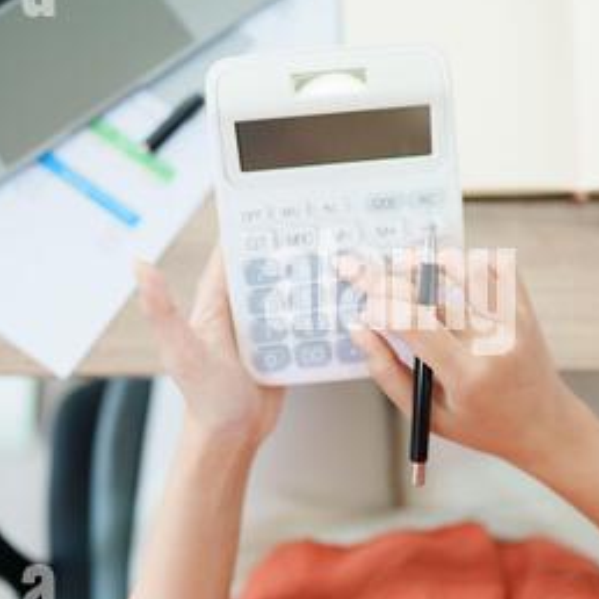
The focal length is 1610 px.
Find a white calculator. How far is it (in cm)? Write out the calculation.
Position in the image: (323, 191)
Opposite edges: (270, 384), (365, 49)
Size in the image = √((365 - 270)² + (384 - 49)²) = 348 px
Actual size ≈ 17.8 cm
Depth = focal length × actual size / size in the image = 1610 × 17.8 / 348 = 82.4 cm
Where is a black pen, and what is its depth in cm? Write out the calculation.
Position in the image: (423, 370)
Opposite edges: (416, 486), (430, 226)
Size in the image = √((430 - 416)² + (486 - 226)²) = 260 px
Actual size ≈ 13.6 cm
Depth = focal length × actual size / size in the image = 1610 × 13.6 / 260 = 84.2 cm
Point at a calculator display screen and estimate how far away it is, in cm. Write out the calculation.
Position in the image: (333, 138)
Opposite edges: (237, 147), (428, 131)
Size in the image = √((428 - 237)² + (147 - 131)²) = 192 px
Actual size ≈ 9.7 cm
Depth = focal length × actual size / size in the image = 1610 × 9.7 / 192 = 81.3 cm
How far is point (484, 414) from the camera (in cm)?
85.8
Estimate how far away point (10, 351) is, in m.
0.907
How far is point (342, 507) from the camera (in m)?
1.079
